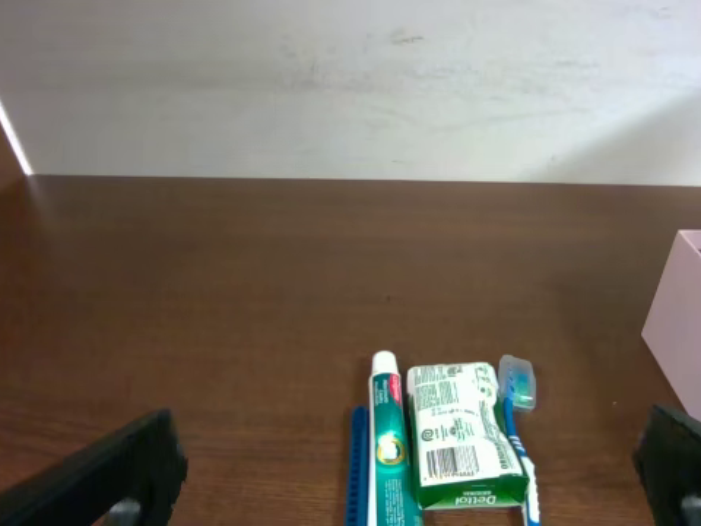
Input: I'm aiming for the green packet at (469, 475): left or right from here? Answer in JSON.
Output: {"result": "right"}
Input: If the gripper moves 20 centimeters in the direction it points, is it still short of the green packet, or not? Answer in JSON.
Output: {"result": false}
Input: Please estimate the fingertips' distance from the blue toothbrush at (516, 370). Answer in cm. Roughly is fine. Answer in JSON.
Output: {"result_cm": 24}
